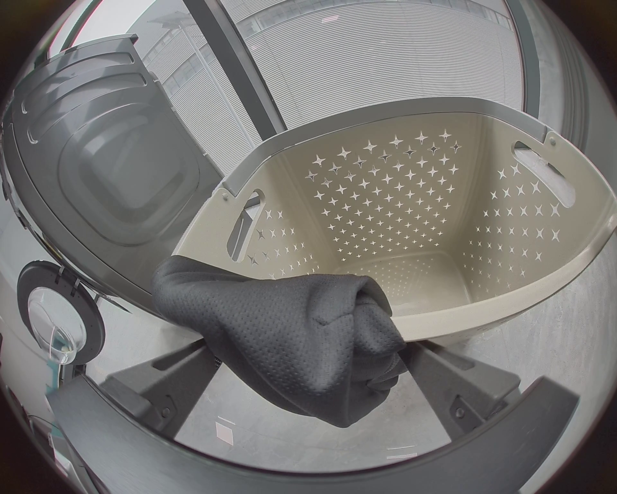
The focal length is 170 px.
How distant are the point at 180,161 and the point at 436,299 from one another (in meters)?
0.656

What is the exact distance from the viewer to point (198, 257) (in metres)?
0.118

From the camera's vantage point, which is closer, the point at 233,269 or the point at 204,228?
the point at 204,228

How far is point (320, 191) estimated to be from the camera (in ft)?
0.907

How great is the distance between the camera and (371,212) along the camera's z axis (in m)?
0.303

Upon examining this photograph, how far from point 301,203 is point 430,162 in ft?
0.738

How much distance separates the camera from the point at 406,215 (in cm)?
29.6

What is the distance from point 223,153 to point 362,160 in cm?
77.1

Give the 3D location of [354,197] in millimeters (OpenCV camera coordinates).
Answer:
(81, -86, 280)

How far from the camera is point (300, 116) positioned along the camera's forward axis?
61.4 centimetres

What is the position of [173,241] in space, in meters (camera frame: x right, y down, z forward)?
(-0.263, -0.010, 0.268)

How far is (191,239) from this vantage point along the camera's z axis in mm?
116

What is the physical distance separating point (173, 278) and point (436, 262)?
1.573 feet

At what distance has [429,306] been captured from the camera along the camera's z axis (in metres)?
0.308

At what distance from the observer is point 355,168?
0.792ft

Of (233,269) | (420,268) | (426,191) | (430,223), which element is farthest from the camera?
(420,268)

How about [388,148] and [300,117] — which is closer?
[388,148]

